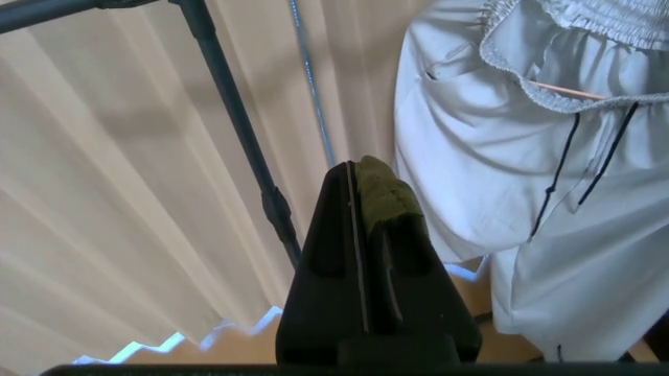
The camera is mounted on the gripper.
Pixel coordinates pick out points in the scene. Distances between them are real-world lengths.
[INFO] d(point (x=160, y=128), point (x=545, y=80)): 58.0 cm
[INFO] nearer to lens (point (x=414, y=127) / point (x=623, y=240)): point (x=623, y=240)
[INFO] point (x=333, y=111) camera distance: 63.5 cm
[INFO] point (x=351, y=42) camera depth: 54.5 cm
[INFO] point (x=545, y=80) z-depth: 44.4 cm
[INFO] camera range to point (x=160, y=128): 56.5 cm
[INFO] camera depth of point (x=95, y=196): 64.1 cm
